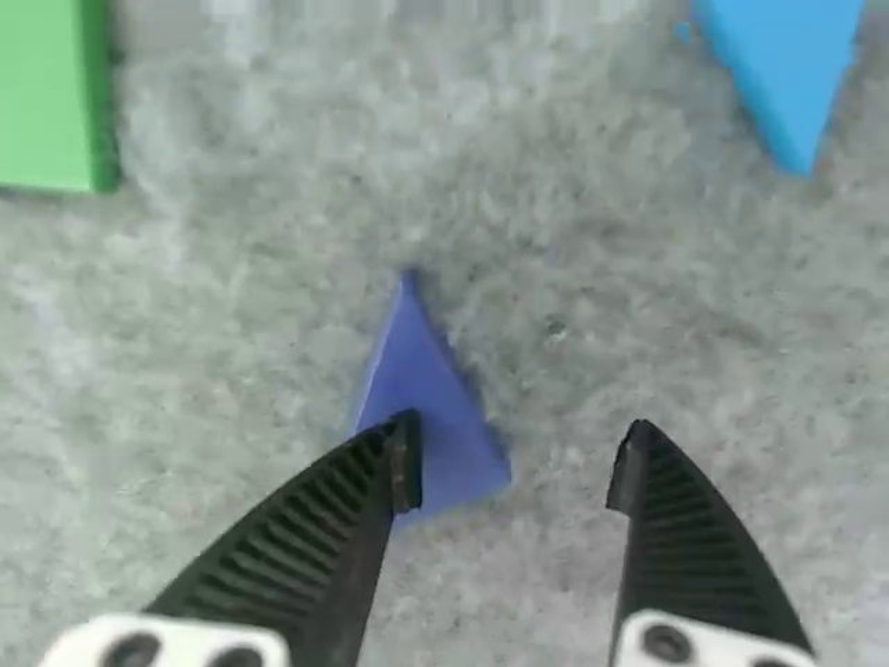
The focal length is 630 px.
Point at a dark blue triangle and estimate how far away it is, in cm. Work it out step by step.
Location: (424, 396)
Endpoints: (354, 426), (463, 374)
Size in pixels = √((463 − 354)² + (426 − 374)²) = 121 px
Real size ≈ 2.5 cm
Depth = focal length × real size ÷ size in pixels = 630 × 2.5 ÷ 121 = 13.0 cm
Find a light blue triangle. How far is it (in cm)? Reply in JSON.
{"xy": [788, 57], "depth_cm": 9.5}
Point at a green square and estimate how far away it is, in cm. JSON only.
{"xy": [54, 93], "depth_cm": 9.8}
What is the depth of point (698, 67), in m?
0.104
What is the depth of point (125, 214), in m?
0.113
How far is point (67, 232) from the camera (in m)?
0.114
